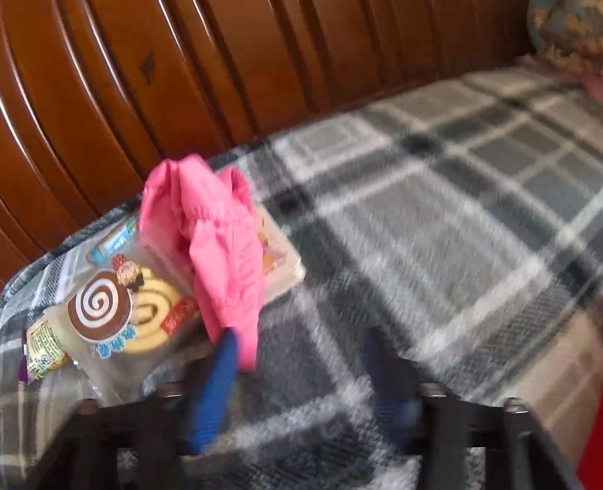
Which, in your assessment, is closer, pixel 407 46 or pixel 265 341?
pixel 265 341

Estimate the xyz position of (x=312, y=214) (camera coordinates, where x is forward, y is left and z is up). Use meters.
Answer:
(0.224, -0.008, 0.023)

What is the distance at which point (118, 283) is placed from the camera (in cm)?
16.2

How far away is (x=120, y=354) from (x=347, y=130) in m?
0.29

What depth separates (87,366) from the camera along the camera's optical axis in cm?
14.5

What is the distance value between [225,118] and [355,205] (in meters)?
0.20

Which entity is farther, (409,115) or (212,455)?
(409,115)

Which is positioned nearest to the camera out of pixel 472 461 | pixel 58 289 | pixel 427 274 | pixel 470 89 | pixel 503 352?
pixel 472 461

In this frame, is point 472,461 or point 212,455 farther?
point 212,455

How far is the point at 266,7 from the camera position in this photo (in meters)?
0.25

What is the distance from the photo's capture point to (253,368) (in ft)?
0.51

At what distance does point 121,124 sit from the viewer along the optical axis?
0.890 feet

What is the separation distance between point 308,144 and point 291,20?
16.2 centimetres

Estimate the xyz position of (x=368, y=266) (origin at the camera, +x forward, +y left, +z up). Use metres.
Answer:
(0.179, -0.042, -0.013)

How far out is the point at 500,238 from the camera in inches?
6.36

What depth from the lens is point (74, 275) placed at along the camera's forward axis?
0.26 meters

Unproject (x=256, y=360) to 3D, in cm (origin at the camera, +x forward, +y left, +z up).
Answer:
(15.6, 2.6, -6.6)

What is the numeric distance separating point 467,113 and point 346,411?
0.32 m

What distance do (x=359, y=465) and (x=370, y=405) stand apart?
0.03 metres

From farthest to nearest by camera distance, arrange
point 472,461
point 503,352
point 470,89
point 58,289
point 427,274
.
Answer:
point 470,89
point 58,289
point 427,274
point 503,352
point 472,461

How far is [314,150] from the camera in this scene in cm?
28.3

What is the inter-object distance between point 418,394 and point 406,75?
428 millimetres

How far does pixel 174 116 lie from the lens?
290 millimetres
